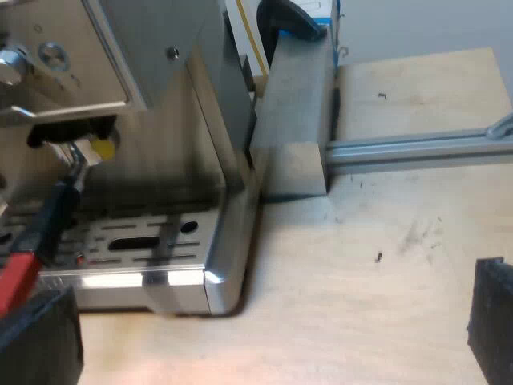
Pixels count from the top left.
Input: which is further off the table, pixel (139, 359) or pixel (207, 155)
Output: It's pixel (207, 155).
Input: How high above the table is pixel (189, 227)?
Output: It's 5.5cm up.
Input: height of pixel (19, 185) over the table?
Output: Its height is 8.2cm.
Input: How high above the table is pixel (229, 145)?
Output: Its height is 10.7cm.
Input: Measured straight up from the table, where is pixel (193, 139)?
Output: It's 12.0cm up.
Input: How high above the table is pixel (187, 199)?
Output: It's 5.7cm up.
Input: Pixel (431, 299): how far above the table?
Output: Its height is 0.0cm.
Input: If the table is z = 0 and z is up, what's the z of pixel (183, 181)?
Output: It's 6.8cm up.
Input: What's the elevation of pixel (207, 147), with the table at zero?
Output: Its height is 10.9cm.
